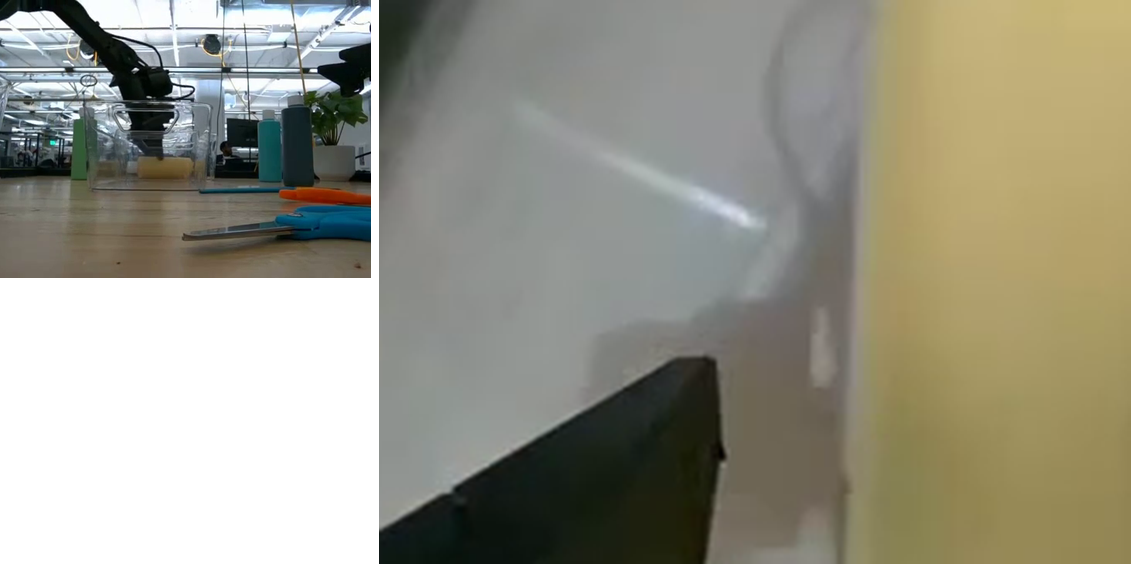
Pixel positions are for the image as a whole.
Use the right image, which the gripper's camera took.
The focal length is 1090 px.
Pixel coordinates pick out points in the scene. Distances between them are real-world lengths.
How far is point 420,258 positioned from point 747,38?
0.055 metres

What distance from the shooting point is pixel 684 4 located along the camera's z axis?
152 mm

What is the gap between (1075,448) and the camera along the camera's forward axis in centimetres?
11.5

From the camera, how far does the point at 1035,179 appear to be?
114 mm

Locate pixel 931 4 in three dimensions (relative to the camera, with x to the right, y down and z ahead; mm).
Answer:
(20, -31, 119)

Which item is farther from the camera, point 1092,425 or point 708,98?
point 708,98

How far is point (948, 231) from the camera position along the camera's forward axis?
119mm

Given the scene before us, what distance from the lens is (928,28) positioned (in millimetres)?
120

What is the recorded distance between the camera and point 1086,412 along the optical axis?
0.376ft

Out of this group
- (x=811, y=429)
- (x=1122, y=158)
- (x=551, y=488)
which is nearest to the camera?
(x=551, y=488)

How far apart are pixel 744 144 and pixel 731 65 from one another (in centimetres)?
1.1

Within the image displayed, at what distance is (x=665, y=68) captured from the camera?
0.153m

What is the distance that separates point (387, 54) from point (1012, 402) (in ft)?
0.327

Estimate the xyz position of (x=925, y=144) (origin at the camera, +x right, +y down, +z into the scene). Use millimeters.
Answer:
(19, -15, 120)

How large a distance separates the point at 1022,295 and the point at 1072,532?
0.026 m

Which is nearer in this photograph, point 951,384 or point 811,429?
point 951,384

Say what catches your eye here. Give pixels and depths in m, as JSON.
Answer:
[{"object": "yellow bottle", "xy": [1075, 88], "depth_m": 0.113}]

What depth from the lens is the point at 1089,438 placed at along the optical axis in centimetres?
11.5
